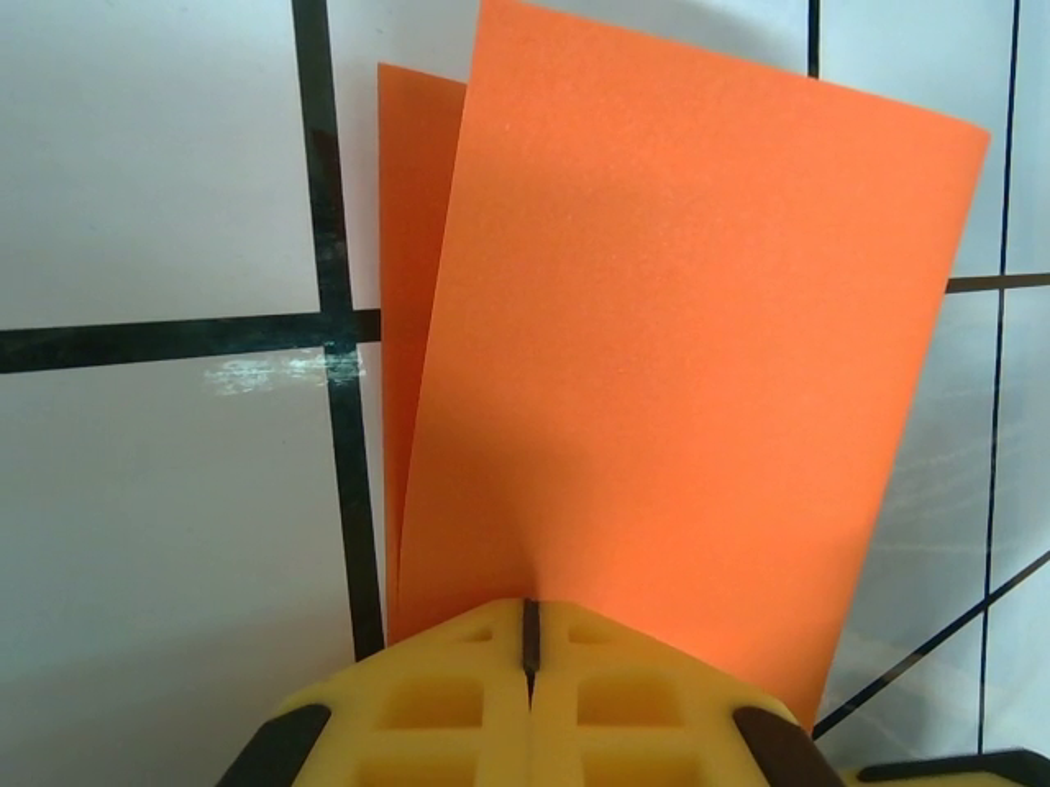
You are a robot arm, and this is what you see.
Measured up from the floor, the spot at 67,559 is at 0 millimeters.
